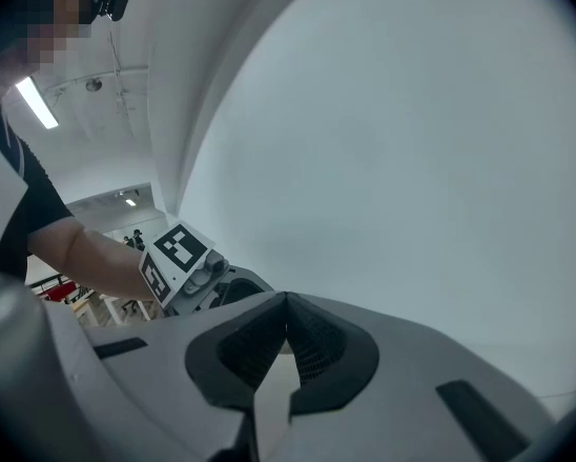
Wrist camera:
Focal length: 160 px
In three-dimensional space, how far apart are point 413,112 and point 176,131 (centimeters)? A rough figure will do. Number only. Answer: 85
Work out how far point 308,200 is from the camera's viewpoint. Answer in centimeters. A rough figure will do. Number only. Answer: 20
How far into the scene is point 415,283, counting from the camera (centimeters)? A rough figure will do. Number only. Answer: 13
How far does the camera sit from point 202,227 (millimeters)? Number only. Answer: 841
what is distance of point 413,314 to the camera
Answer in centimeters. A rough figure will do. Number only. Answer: 13
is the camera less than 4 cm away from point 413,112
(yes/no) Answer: no
